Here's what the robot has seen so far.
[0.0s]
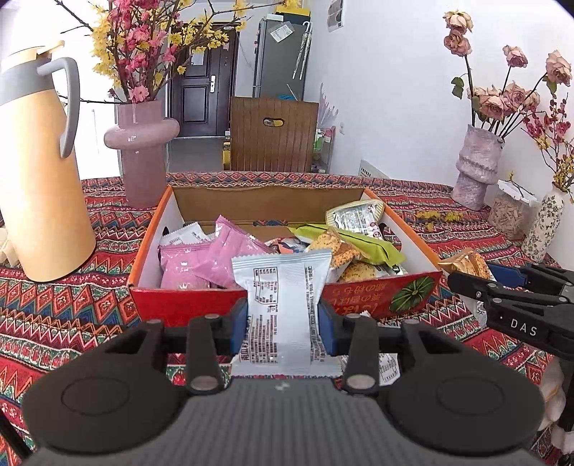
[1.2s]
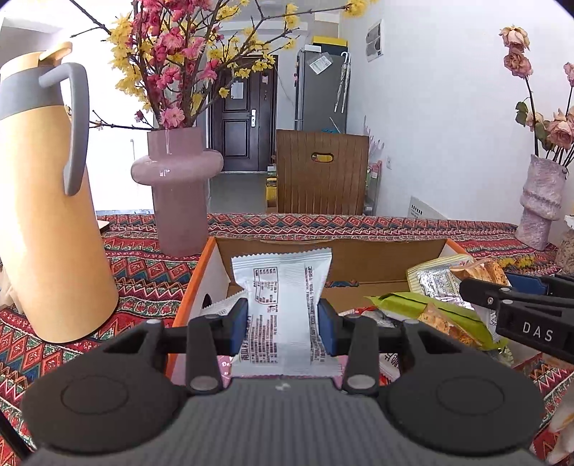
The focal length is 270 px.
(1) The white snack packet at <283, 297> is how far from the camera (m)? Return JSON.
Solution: {"answer_m": 0.15}
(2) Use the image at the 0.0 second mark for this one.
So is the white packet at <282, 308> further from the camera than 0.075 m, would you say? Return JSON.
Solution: {"answer": true}
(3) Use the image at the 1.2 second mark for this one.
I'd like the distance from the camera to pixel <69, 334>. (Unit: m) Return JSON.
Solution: {"answer_m": 0.21}
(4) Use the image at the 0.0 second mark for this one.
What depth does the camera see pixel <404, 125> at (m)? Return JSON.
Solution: {"answer_m": 1.15}
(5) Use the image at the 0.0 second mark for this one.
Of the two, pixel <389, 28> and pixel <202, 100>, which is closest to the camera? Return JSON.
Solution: {"answer": "pixel <389, 28>"}
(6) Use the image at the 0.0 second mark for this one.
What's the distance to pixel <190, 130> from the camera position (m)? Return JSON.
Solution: {"answer_m": 4.26}
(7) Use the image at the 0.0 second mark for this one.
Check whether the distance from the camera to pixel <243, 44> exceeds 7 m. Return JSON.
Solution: {"answer": false}
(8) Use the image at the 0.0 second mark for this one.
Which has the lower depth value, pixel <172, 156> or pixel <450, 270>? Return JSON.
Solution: {"answer": "pixel <450, 270>"}
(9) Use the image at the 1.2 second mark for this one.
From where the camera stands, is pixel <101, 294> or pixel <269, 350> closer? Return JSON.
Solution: {"answer": "pixel <269, 350>"}
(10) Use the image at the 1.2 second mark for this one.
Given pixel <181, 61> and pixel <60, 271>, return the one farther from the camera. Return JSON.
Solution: {"answer": "pixel <181, 61>"}
